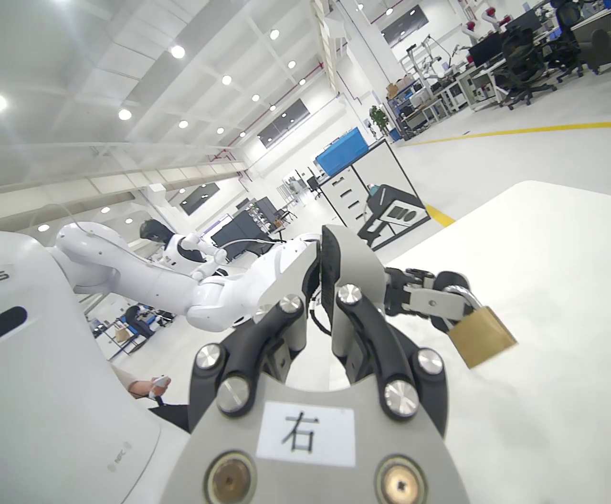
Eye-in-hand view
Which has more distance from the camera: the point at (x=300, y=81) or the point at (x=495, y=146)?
point at (x=300, y=81)
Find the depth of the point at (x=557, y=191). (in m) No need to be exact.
0.4
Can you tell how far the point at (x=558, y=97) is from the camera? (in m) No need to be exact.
2.7
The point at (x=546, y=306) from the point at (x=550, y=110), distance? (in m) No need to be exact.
3.8
